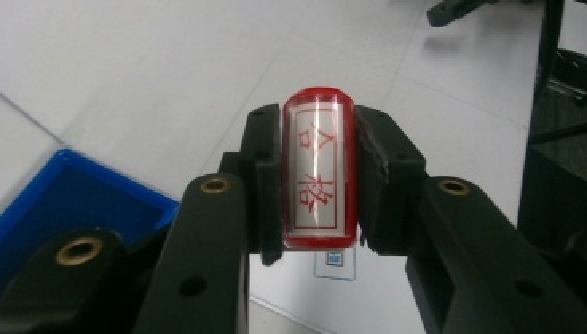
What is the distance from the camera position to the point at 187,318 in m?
0.05

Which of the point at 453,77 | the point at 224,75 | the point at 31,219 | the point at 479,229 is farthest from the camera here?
the point at 453,77

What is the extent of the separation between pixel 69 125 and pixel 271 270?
164 mm

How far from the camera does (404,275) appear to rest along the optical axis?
20.0 cm

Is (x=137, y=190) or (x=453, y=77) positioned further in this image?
(x=453, y=77)

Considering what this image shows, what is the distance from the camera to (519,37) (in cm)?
31.2

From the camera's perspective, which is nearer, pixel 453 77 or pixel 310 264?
pixel 310 264

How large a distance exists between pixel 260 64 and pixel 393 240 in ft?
0.67

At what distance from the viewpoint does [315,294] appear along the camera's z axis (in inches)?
7.50

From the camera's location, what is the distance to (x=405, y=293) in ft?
0.64

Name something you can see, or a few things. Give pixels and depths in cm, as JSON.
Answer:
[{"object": "blue tray", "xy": [40, 216], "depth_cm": 18.4}, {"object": "red stamp", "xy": [319, 171], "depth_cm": 10.1}]

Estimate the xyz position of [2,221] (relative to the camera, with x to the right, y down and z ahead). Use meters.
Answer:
(-0.152, 0.028, 0.177)

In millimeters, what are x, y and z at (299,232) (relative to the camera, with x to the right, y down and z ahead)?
(2, 19, 99)

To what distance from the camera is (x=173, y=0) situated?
0.938ft

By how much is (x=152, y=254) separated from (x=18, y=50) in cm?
26.5

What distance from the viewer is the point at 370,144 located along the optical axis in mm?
94

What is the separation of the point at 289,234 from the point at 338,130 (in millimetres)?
34

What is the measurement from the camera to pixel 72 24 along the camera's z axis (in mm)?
264
